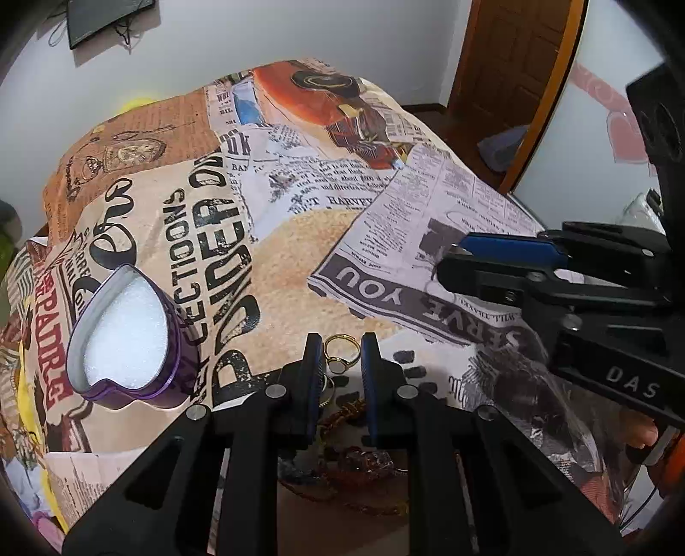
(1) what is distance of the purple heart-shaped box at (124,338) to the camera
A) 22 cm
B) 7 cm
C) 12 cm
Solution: C)
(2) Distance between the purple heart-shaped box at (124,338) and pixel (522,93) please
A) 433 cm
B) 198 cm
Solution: B)
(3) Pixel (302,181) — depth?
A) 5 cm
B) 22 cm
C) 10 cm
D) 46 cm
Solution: B)
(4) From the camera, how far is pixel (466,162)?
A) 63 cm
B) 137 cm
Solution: B)
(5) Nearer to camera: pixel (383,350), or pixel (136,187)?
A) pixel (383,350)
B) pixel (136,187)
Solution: A)
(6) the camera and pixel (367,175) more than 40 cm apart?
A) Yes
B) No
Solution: B)
